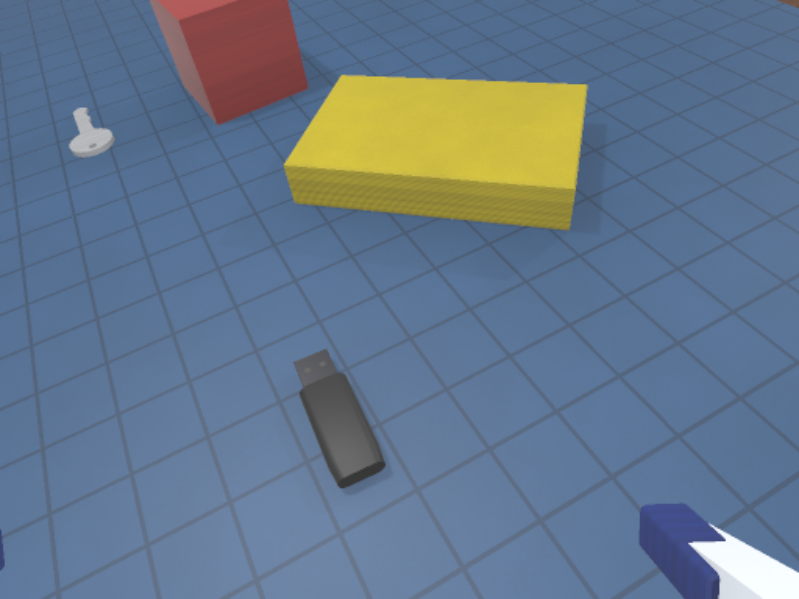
Determine whether the gripper is lined up with the plug to a tolerance of 0.8 inches.
=> yes
Exercise: find the lateral displacement from the fingertips to the cube seen at <233, 52>. (in inches)
=> Estimate: 2.5 inches left.
In the photo, does the box seen at <443, 150> appear to the left of the hand?
=> no
